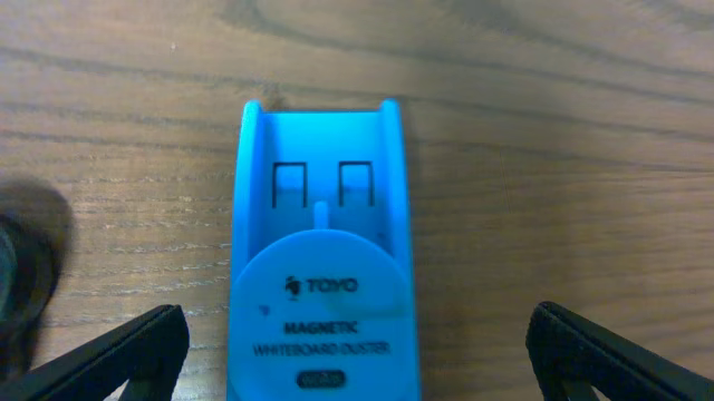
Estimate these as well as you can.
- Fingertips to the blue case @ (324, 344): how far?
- 0.009 m.
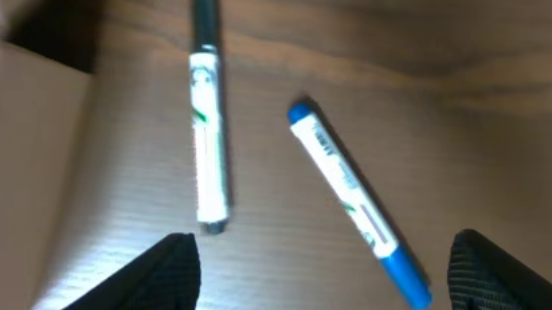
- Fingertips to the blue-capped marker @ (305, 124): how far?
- 0.158 m.
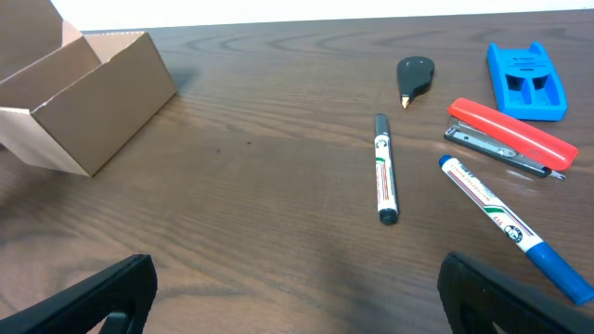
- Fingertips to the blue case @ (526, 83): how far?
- 0.347 m.
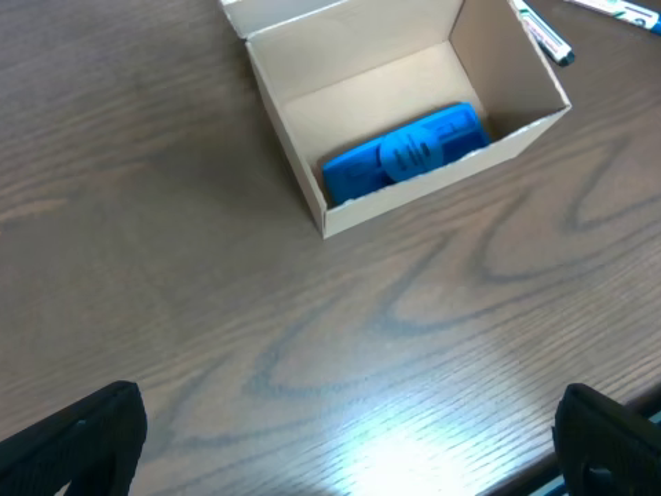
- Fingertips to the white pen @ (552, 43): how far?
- 0.435 m.
